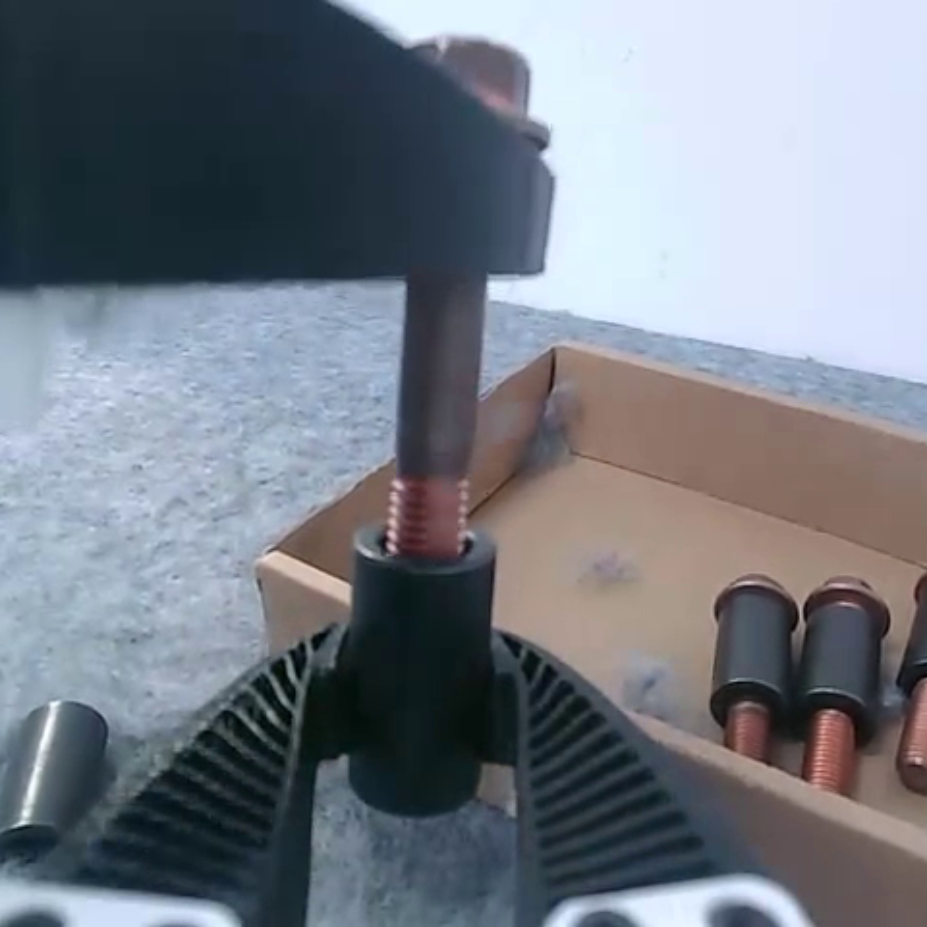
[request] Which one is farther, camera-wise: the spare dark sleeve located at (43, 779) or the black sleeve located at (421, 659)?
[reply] The spare dark sleeve
